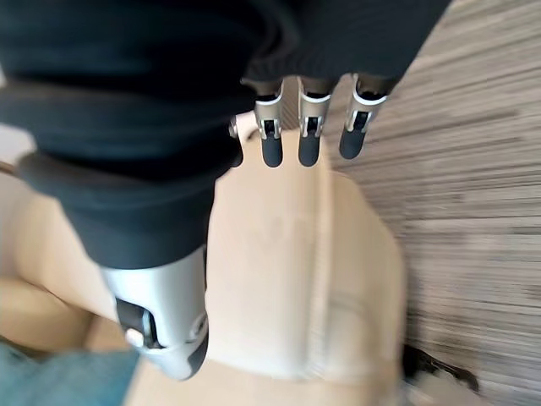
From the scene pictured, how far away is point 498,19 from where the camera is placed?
0.65m

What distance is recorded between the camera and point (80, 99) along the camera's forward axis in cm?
4.2

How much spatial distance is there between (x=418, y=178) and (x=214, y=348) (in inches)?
24.08

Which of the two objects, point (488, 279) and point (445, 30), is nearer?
point (488, 279)

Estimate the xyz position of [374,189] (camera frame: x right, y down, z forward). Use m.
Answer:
(0.301, -0.064, 0.684)

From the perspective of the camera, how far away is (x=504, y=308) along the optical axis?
485 mm

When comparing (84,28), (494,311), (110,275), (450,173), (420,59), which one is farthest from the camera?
(420,59)

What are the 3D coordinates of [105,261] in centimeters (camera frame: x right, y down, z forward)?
(-3.6, 1.1, 6.2)

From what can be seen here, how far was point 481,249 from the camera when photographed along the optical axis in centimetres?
52.9

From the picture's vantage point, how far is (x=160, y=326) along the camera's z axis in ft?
0.25

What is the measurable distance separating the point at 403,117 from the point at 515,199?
0.32 m

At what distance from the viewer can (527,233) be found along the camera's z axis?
19.59 inches

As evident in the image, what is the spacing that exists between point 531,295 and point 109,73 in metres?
0.69

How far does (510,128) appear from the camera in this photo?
1.845ft

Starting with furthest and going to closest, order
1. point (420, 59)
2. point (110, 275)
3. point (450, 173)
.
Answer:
point (420, 59) > point (450, 173) > point (110, 275)

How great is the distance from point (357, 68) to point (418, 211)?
64.1 centimetres

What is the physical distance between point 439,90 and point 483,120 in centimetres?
13.7

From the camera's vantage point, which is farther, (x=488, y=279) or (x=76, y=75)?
(x=488, y=279)

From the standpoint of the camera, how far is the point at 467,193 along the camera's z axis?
1.872 feet

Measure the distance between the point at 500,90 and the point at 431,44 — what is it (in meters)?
0.24

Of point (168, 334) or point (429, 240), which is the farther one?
point (429, 240)

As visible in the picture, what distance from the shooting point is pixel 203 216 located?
6.7cm

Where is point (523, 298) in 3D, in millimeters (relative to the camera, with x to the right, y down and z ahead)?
(482, 151, 474)
